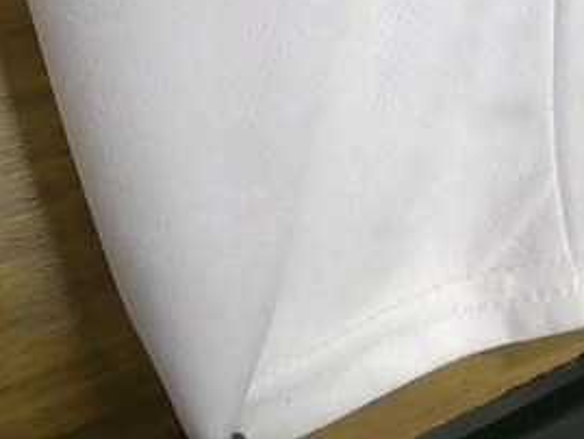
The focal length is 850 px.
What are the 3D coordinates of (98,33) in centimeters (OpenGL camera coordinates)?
(-2.5, 2.4, -11.5)

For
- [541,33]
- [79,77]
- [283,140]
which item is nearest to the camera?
[79,77]

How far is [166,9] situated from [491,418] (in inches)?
5.31

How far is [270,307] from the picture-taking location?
142 millimetres

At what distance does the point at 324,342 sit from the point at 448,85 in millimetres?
51

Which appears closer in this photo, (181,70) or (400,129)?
(181,70)

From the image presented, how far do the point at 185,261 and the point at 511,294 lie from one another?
79mm

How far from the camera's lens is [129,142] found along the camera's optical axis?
120 mm

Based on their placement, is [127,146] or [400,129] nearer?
[127,146]

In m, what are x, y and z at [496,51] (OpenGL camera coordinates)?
(0.037, 0.030, -0.162)

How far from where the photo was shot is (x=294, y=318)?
151mm

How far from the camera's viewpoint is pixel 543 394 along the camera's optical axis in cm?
21.8

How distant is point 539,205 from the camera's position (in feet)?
0.580

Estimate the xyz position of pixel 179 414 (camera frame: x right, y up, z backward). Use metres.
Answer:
(-0.019, -0.032, -0.138)

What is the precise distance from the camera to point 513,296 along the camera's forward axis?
0.177 m

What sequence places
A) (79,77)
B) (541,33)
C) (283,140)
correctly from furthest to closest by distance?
1. (541,33)
2. (283,140)
3. (79,77)

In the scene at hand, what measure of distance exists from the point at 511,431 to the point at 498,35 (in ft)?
0.338

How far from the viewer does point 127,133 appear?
0.120m

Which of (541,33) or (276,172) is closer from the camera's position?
(276,172)

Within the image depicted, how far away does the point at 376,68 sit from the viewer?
0.483 ft

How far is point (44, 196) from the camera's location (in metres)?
0.125
